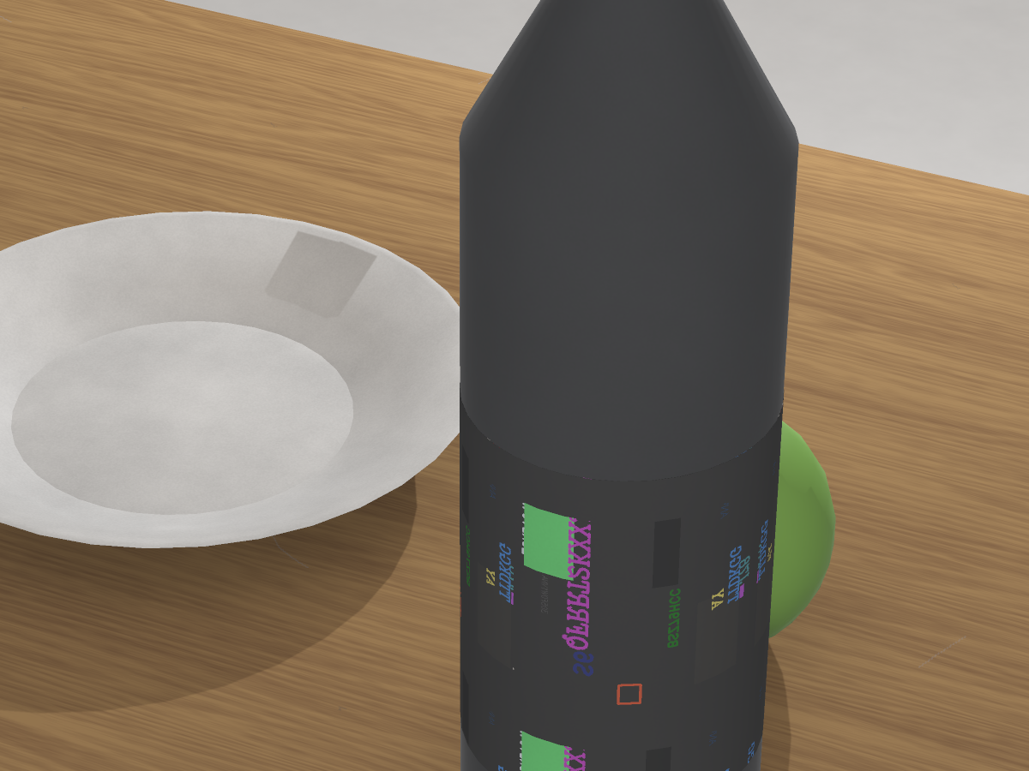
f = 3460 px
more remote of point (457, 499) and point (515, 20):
point (515, 20)
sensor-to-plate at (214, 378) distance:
1.212 m
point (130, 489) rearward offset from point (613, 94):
0.299 m
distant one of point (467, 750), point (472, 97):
point (472, 97)
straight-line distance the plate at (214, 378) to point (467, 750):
0.259 m
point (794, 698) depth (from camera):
1.074 m
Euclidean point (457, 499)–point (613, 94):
0.325 m
